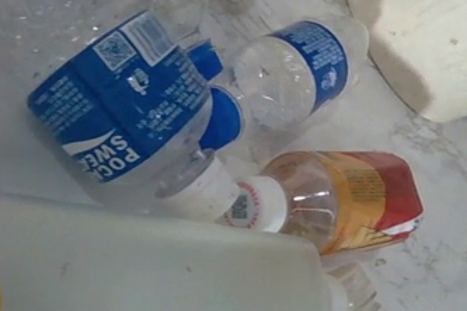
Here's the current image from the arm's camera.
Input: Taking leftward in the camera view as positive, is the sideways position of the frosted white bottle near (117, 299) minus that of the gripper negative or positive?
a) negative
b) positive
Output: b
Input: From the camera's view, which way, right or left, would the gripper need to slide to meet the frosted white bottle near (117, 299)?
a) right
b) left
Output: b
